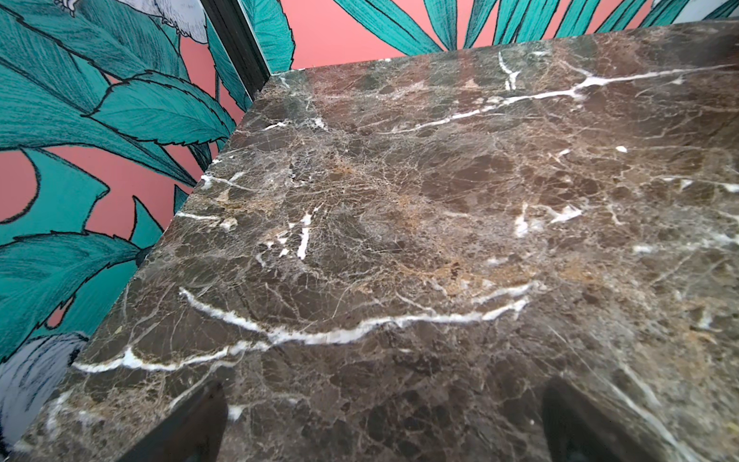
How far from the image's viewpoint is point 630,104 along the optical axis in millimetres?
239

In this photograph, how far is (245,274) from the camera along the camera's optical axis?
0.751 feet

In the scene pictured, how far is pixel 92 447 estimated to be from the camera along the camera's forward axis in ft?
0.602

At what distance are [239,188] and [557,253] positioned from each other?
252 mm

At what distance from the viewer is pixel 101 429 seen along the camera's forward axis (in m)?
0.188

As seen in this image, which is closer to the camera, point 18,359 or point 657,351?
point 657,351

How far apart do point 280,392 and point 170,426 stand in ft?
0.350

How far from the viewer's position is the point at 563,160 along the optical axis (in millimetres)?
223

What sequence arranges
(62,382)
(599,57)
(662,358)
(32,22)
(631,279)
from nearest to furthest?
(662,358) → (631,279) → (62,382) → (32,22) → (599,57)

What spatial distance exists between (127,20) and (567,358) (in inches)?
16.77

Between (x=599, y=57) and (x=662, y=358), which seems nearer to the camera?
(x=662, y=358)

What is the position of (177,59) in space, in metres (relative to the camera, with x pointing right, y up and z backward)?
(-0.210, 0.177, -0.351)

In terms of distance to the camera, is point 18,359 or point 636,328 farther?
point 18,359

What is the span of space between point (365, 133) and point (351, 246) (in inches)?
4.72

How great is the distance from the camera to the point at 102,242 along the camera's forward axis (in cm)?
28.7

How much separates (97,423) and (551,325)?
0.828ft

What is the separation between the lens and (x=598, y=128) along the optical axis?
0.763ft

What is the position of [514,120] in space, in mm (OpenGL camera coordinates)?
(122, 88, -260)

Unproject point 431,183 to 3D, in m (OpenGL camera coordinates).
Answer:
(0.047, 0.034, -0.239)

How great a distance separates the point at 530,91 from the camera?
277 millimetres

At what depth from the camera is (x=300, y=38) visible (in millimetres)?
412

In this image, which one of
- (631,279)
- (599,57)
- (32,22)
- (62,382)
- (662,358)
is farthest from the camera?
(599,57)

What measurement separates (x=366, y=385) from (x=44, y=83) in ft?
1.003
